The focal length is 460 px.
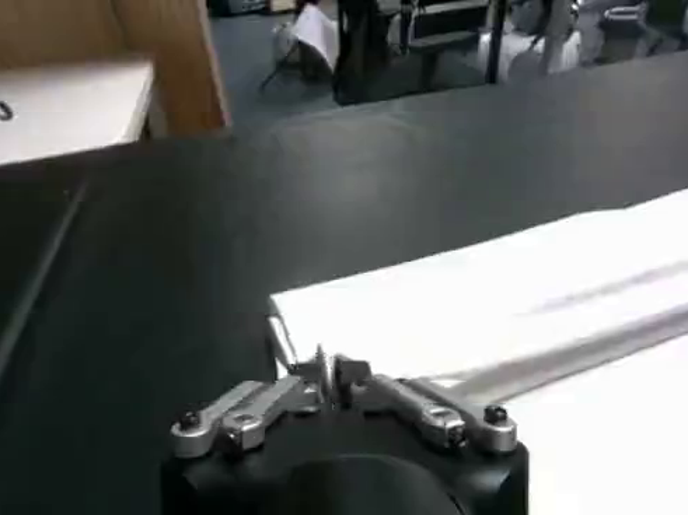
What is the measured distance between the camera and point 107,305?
0.340 metres

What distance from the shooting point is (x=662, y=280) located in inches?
11.83

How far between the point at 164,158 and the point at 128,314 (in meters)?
0.269

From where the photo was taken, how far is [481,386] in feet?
0.777

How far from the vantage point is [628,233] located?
0.339m

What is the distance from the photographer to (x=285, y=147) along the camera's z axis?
540mm

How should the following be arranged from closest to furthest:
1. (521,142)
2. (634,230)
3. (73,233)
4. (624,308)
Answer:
(624,308), (634,230), (73,233), (521,142)

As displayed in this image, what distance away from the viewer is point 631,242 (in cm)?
32.8

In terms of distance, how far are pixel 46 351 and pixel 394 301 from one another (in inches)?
9.49

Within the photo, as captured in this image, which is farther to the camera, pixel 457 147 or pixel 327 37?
pixel 327 37

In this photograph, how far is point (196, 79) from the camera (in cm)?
102.3

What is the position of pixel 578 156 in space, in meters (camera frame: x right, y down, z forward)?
(0.227, -0.099, 0.468)

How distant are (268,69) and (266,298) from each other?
3.719 metres

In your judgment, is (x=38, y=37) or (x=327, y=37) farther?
(x=327, y=37)

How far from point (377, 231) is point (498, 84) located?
36.5 centimetres

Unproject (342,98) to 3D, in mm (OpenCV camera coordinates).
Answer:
(-8, -622, 1814)

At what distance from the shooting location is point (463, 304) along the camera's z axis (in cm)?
27.9

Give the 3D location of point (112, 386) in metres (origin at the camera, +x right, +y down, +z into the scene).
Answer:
(-0.146, 0.082, 0.280)

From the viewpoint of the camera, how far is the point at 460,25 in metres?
3.702

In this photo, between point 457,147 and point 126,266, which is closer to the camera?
point 126,266

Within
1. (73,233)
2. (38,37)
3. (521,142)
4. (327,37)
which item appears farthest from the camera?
(327,37)

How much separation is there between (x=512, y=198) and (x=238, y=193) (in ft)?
0.845

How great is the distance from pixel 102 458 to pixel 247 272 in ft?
0.541
